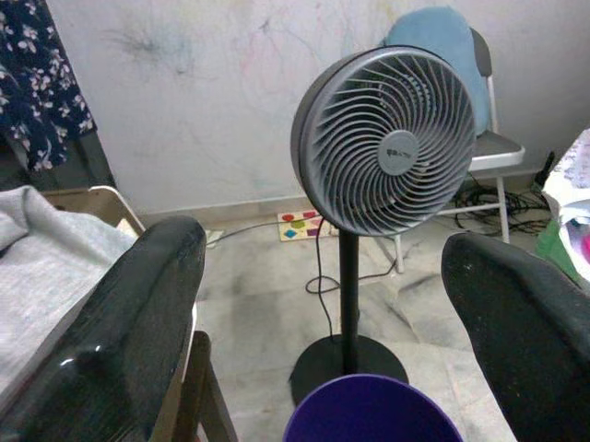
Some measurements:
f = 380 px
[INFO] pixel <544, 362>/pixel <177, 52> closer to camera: pixel <544, 362>
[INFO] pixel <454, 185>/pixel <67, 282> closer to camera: pixel <67, 282>
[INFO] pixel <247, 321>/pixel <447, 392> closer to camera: pixel <447, 392>
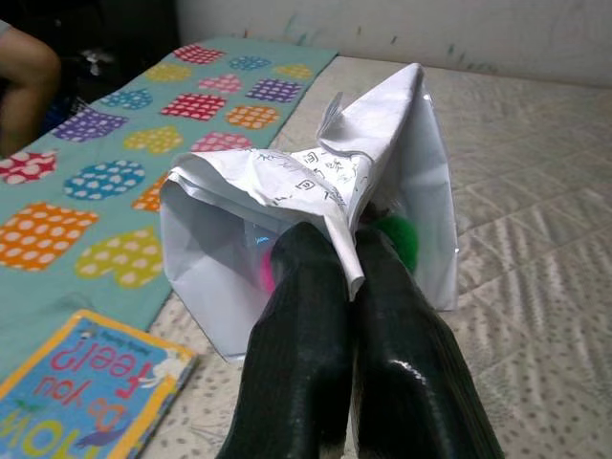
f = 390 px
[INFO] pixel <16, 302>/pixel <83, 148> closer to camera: pixel <16, 302>
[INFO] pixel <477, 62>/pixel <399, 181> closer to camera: pixel <399, 181>
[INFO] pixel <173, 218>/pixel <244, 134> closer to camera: pixel <173, 218>
